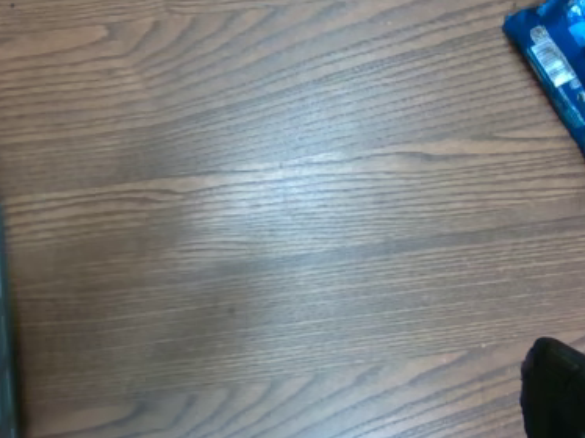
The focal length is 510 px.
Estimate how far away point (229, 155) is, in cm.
39.1
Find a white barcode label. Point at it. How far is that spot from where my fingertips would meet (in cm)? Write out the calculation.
Where the fingertips would meet: at (243, 366), depth ≈ 9.5 cm
White barcode label: at (546, 52), depth ≈ 38.8 cm
Forward = object depth - fingertip depth = 38.8 - 9.5 = 29.3 cm
Right of the fingertips ≈ 23.1 cm
Down from the fingertips ≈ -13.7 cm
Total distance = √(forward² + right² + down²) = √(29.3² + 23.1² + (-13.7)²) = 39.7 cm
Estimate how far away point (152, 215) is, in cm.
38.5
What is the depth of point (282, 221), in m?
0.390
